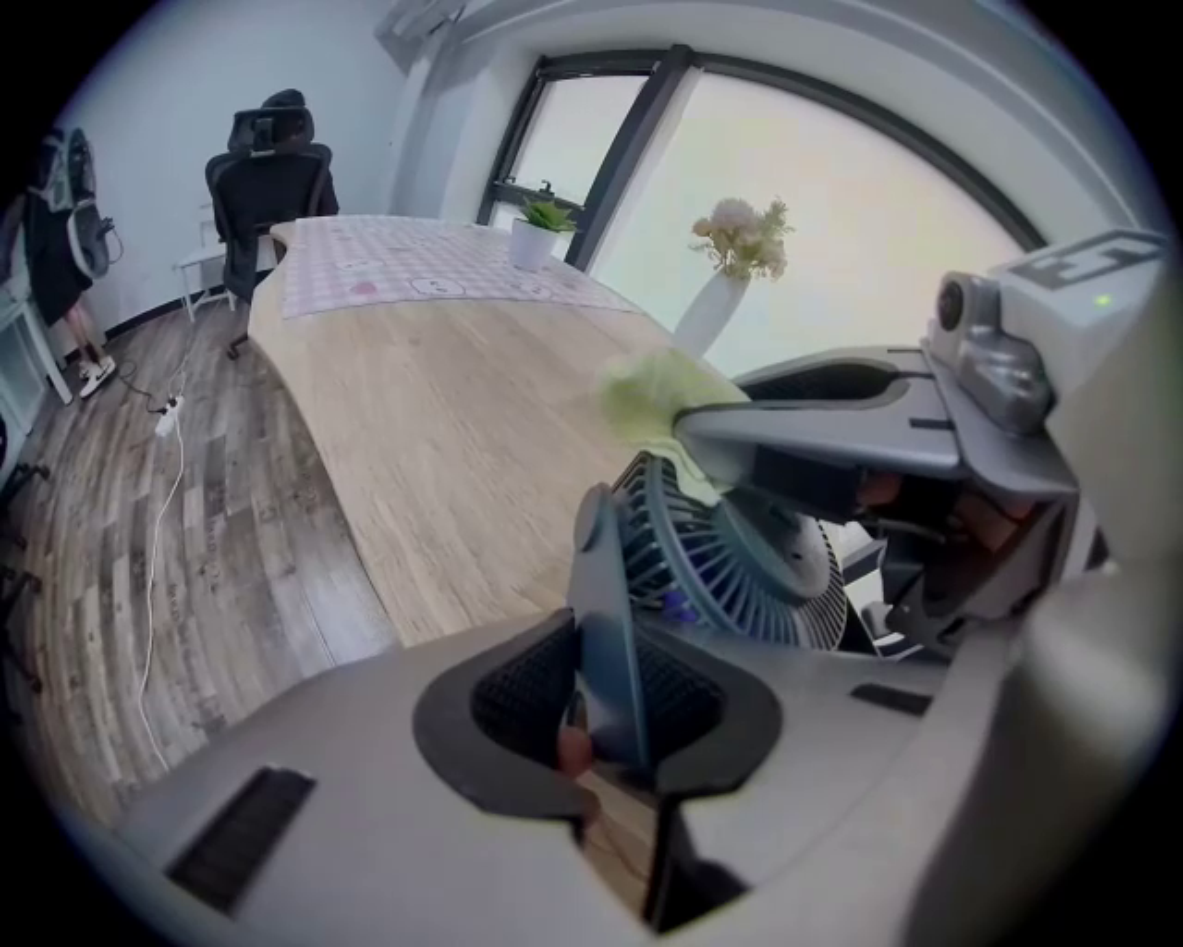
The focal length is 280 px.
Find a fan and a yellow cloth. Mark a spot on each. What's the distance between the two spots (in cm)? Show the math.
Fan: pixel (749, 566), depth ≈ 9.9 cm
Yellow cloth: pixel (647, 389), depth ≈ 11.2 cm
Difference across the image ≈ 8.2 cm
Depth difference = 11.2 − 9.9 = 1.3 cm
Straight-line distance = √(difference across the image² + depth difference²) = √(8.2² + 1.3²) = 8.3 cm
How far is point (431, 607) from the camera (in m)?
0.117
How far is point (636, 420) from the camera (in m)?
0.125
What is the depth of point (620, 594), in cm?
9.6
